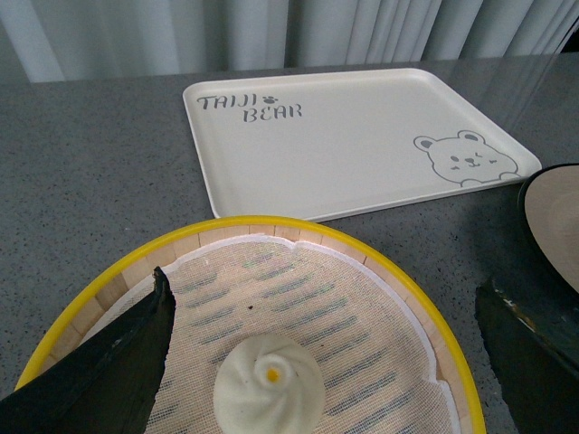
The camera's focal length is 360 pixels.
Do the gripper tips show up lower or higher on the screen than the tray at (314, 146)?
Lower
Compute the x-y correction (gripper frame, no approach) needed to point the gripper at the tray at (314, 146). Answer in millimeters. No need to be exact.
20 right / 63 down
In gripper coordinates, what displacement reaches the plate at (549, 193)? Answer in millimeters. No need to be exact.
232 right / 73 down / 221 forward
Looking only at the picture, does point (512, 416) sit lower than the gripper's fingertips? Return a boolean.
True
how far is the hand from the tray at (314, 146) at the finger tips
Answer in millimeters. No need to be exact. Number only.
331
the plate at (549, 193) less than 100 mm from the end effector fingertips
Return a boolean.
False
